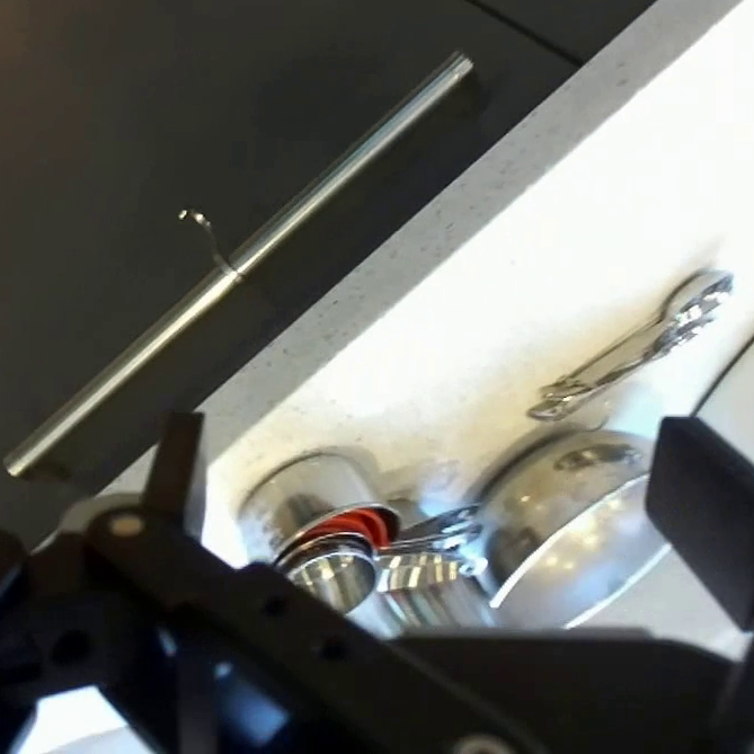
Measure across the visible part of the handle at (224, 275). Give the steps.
True span ≈ 36.4 cm
Endpoints: (8, 469), (467, 58)
Apparent span = √((467 − 8)² + (469 − 58)²) = 616 px
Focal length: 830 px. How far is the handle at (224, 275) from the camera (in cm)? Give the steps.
Depth = focal length × true span ÷ apparent span = 830 × 36.4 ÷ 616 = 49.0 cm
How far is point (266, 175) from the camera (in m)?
0.522
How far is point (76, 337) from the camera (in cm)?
55.3
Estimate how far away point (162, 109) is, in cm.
61.1
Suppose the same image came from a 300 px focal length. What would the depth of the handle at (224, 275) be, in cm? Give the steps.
Depth = focal length × true span ÷ apparent span = 300 × 36.4 ÷ 616 = 17.7 cm
